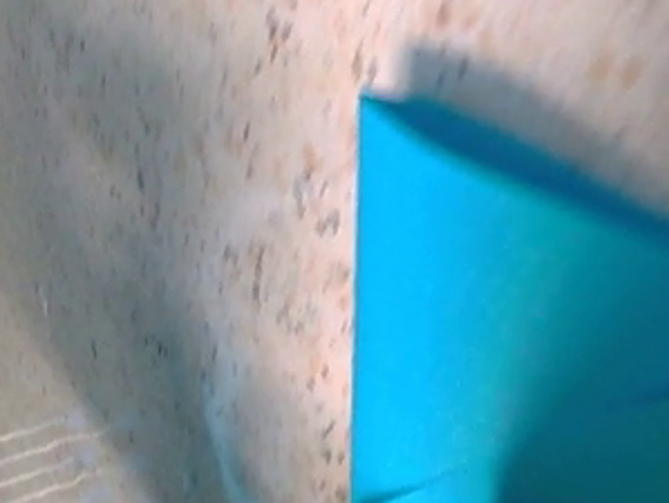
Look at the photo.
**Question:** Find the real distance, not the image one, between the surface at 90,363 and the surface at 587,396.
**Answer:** Approximately 211 millimeters.

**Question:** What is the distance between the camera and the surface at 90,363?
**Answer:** I'd say 269 millimeters.

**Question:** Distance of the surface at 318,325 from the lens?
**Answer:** It's roughly 132 millimeters from the lens.

